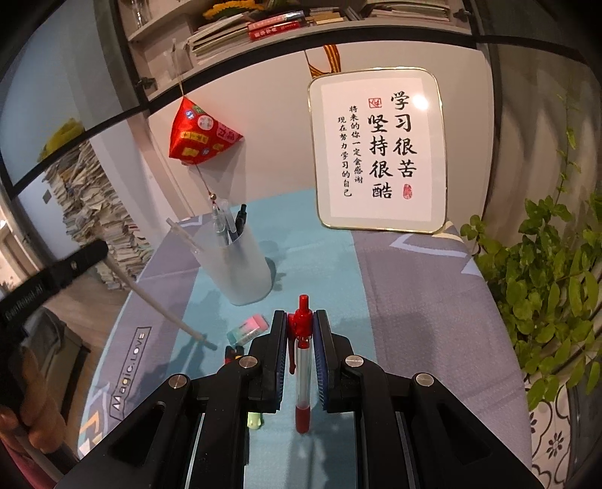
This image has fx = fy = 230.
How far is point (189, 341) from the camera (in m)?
0.264
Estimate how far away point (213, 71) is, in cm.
45.3
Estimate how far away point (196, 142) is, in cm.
47.3
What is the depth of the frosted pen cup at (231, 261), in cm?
27.0
